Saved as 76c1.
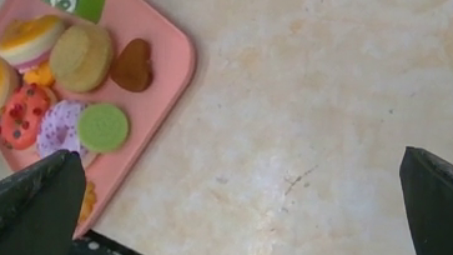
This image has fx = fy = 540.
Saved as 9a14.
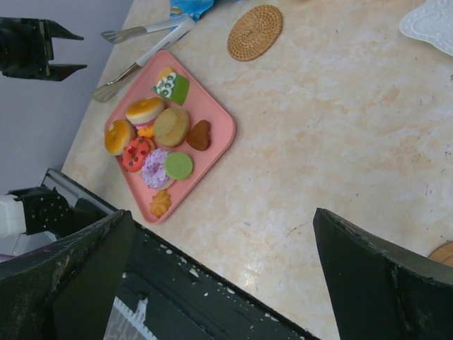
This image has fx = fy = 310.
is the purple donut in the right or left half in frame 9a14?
left

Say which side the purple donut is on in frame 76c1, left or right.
left

